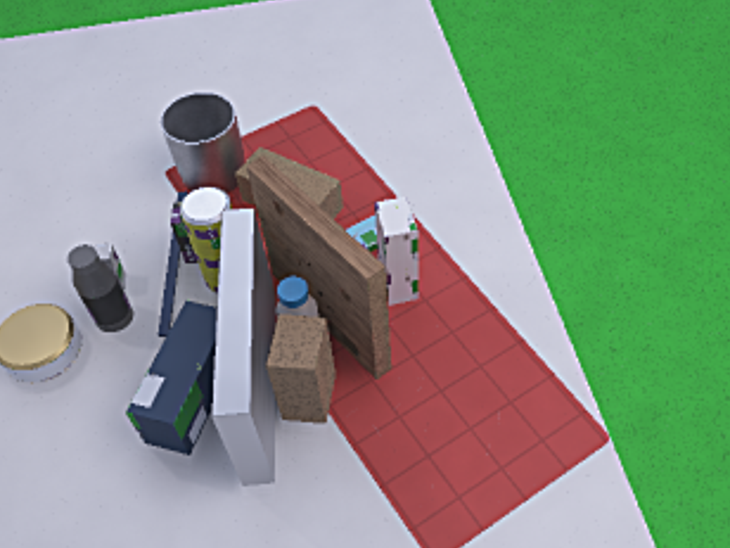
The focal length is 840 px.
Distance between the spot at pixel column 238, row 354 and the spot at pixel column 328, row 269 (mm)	130 millimetres
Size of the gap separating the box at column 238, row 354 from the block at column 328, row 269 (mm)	13 millimetres
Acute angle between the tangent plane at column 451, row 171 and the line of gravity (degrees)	90°
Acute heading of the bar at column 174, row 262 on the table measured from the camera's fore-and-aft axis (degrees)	3°
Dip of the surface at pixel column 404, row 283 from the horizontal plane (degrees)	90°
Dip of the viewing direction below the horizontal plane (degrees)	54°
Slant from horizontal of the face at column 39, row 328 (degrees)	0°
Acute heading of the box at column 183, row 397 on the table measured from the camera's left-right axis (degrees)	72°
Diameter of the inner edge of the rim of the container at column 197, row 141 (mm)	86 millimetres
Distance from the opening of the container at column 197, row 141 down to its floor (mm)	95 millimetres
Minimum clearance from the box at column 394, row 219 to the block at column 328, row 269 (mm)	52 millimetres
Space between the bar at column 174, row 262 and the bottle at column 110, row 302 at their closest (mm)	33 millimetres
